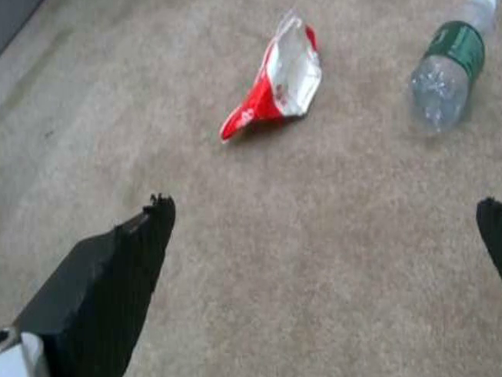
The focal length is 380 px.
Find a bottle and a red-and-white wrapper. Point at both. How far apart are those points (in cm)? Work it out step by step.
Bottle: at (452, 62), depth: about 35.7 cm
Red-and-white wrapper: at (288, 78), depth: about 44.0 cm
Gap in the image plane: about 15.9 cm
Depth gap = 44.0 - 35.7 = 8.3 cm
Distance = sqrt(gap in the image plane^2 + depth gap^2) = sqrt(15.9^2 + 8.3^2) = 17.9 cm
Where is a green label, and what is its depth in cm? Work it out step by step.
Pixel: (457, 41)
Opposite edges: (435, 34), (483, 62)
Apparent span = sqrt((483 - 435)^2 + (62 - 34)^2) = 56 px
True span: about 5.5 cm
Depth = focal length * true span / apparent span = 380 * 5.5 / 56 = 37.3 cm
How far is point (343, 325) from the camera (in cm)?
31.9
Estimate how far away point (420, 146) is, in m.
0.398
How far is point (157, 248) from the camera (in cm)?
11.2
